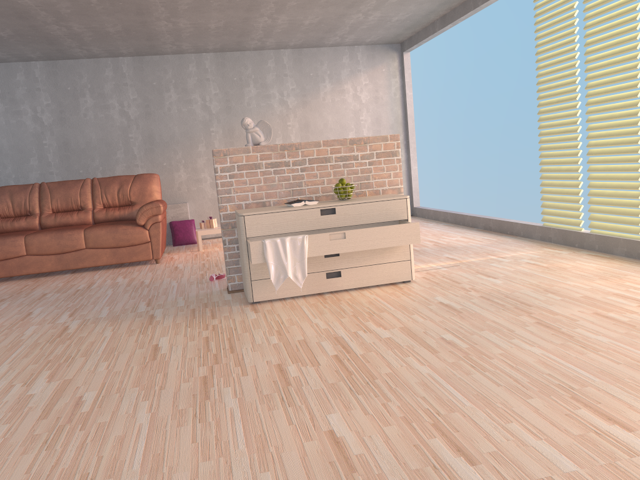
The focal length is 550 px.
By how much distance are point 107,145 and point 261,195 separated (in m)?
4.03

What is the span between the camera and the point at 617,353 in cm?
229

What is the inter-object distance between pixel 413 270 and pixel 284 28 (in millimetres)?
3819

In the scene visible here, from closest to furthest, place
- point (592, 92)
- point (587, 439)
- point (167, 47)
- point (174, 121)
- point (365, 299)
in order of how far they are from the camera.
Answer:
point (587, 439), point (365, 299), point (592, 92), point (167, 47), point (174, 121)

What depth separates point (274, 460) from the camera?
1699mm

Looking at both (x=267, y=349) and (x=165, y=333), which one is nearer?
(x=267, y=349)

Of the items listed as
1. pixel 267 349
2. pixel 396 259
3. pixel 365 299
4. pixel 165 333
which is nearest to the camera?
pixel 267 349

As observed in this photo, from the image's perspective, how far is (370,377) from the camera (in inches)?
89.7

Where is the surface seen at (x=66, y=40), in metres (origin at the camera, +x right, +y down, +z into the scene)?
(-2.77, -2.18, 6.06)

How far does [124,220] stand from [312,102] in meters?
3.06

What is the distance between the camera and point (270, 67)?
7535 mm

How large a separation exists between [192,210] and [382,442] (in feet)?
20.3

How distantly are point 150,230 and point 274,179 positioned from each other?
2247 mm

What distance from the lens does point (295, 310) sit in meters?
3.43

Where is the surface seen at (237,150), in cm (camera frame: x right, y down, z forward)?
(-59, -65, 399)

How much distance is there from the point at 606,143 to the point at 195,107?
509 cm

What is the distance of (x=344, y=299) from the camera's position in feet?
11.9

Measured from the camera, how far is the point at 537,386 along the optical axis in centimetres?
205

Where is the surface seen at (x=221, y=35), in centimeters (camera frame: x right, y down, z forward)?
(-115, -239, 650)

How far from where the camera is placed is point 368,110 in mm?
7891

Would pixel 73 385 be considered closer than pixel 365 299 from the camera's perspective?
Yes

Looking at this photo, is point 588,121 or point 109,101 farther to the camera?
point 109,101

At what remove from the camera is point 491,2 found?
220 inches
